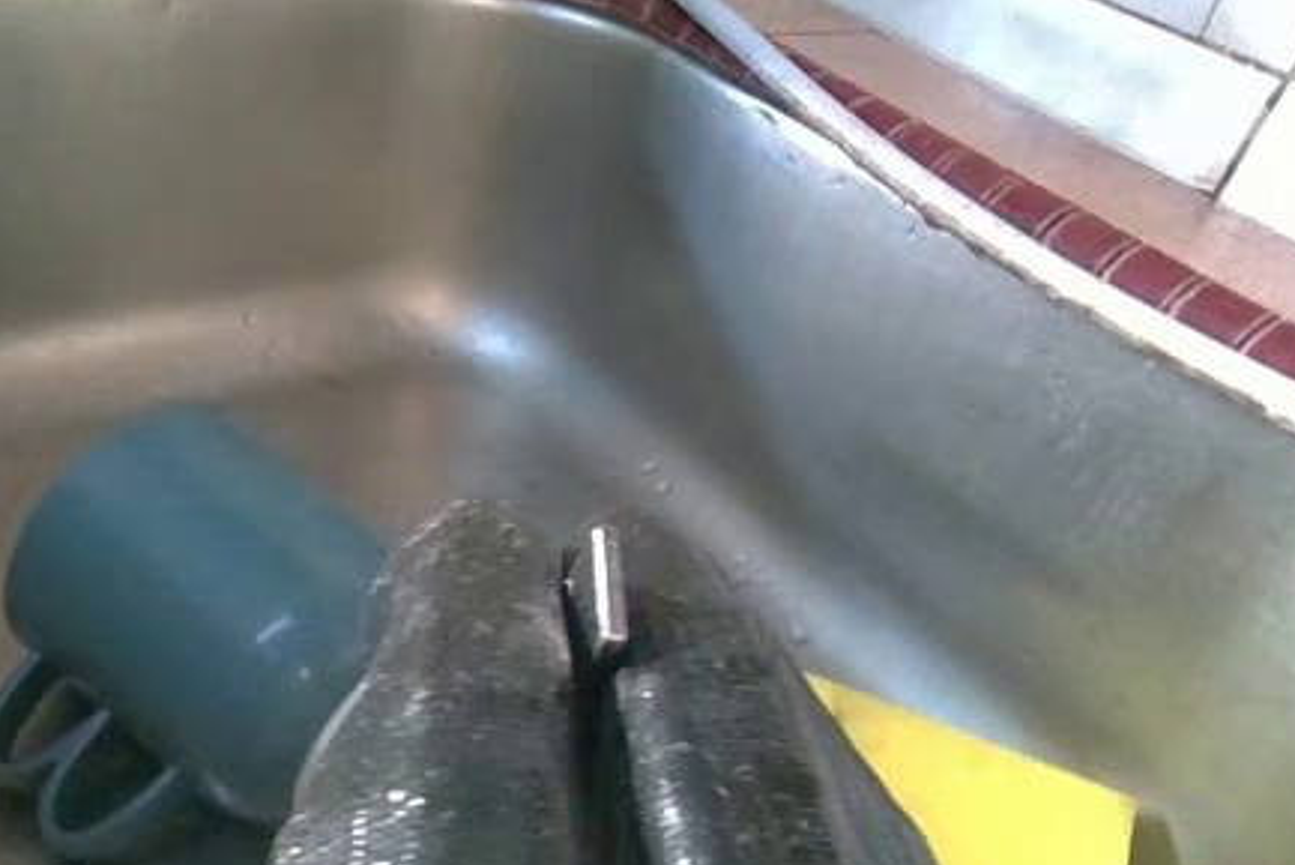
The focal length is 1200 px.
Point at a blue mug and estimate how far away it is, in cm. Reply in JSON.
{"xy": [189, 582], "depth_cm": 29.2}
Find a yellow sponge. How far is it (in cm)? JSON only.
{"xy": [1027, 842], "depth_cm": 31.0}
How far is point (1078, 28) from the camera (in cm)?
39.0
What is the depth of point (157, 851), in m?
0.309
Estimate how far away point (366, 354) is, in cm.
48.1
